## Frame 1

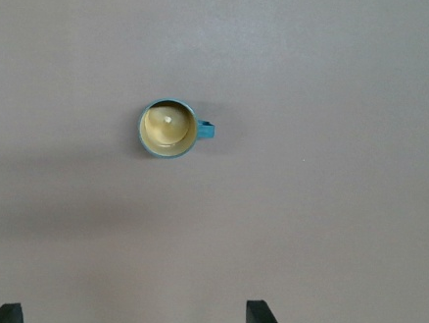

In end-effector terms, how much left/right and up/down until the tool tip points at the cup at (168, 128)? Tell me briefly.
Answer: Approximately 2.9 cm right and 7.5 cm up.
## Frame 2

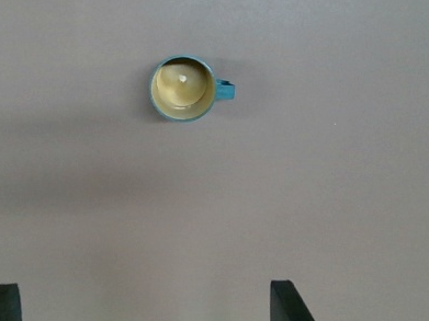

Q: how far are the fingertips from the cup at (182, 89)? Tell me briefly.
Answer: approx 44.2 cm
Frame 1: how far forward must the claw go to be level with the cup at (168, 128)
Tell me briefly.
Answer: Looks like 44.0 cm.
